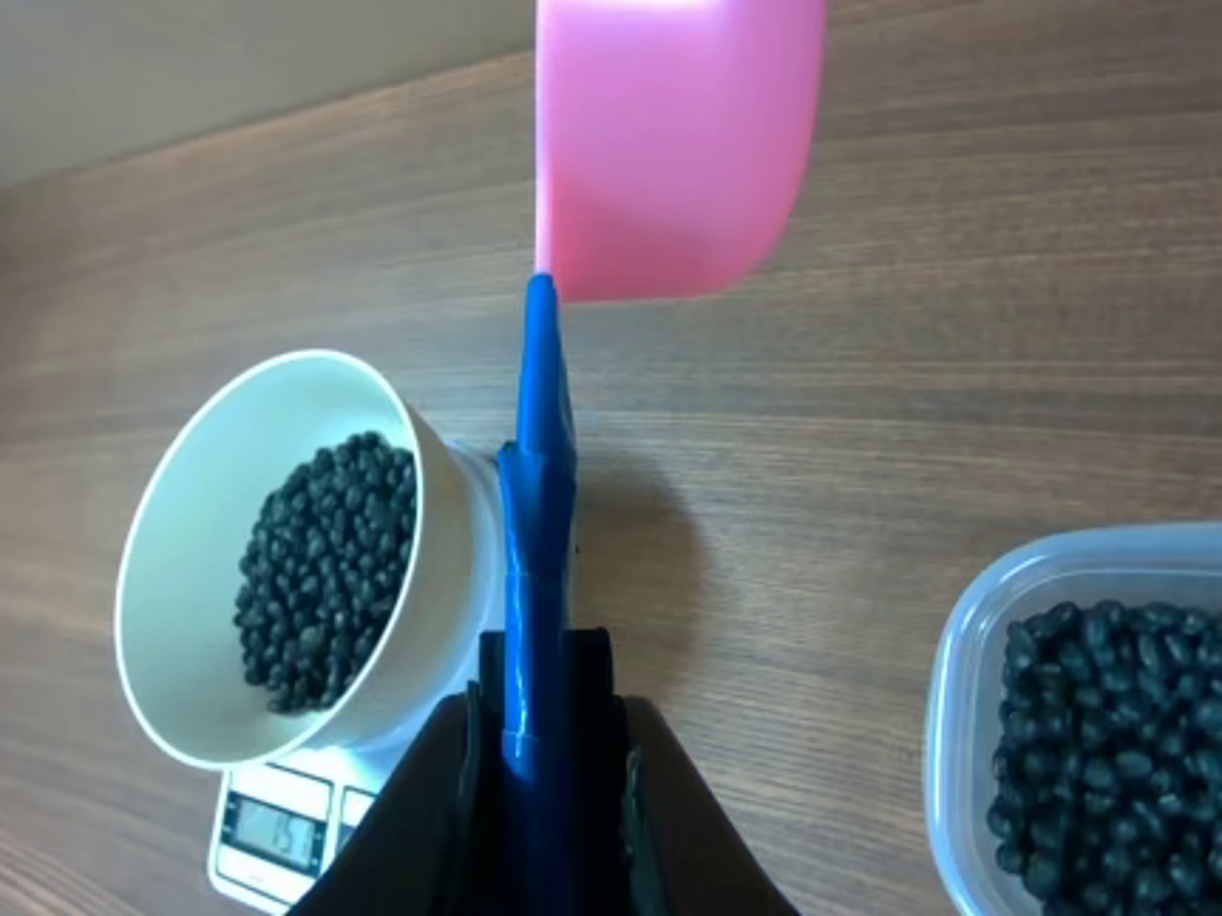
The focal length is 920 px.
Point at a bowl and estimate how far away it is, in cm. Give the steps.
Pixel: (313, 395)
Opposite edges: (285, 751), (319, 353)
Span in pixels = √((319 - 285)² + (751 - 353)²) = 399 px
True span ≈ 16.4 cm
Distance from the camera = focal length · true span / span in pixels = 920 · 16.4 / 399 = 37.8 cm
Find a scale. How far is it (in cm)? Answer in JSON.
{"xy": [293, 806], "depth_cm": 40.9}
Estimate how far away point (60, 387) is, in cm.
68.8
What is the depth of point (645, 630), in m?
0.375
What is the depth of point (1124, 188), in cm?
33.8
